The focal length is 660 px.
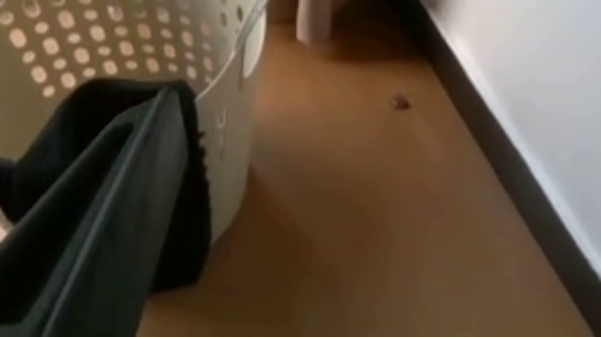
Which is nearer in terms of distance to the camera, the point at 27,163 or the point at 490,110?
the point at 27,163

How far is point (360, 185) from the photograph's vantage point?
3.099 ft

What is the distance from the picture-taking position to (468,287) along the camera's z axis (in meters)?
0.865

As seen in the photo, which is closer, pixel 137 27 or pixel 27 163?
pixel 27 163

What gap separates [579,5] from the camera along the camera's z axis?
698 mm

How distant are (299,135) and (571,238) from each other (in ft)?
1.366

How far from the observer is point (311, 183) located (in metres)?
0.948

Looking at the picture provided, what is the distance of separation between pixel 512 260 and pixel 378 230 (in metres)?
0.190

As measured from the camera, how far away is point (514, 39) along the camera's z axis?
0.842 meters

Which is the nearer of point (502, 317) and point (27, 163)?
point (27, 163)

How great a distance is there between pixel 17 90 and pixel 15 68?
1.19 inches

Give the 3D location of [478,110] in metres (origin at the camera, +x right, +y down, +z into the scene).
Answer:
(0.269, -0.086, 0.961)

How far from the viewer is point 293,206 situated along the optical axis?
3.056ft

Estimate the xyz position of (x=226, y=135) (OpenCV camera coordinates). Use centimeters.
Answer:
(-7.9, -3.7, 73.4)

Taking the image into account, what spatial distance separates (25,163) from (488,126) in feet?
2.051

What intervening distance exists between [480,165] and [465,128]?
0.070 metres

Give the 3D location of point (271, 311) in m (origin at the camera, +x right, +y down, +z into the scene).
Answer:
(-0.035, 0.185, 0.859)

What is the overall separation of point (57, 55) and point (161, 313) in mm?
396

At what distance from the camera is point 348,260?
0.890 m

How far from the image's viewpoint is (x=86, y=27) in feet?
3.131

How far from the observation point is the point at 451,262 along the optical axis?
0.883 m
